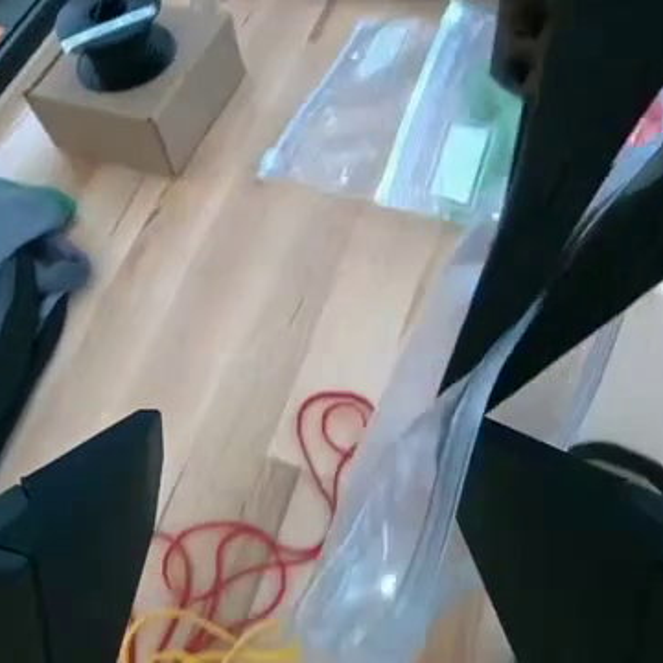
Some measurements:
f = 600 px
For alignment with the small cardboard box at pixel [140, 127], is a left correction of the hand required?
Answer:
Yes.
How far does the arm still need to advance before the fingertips are even with the small cardboard box?
Answer:
293 millimetres ahead.
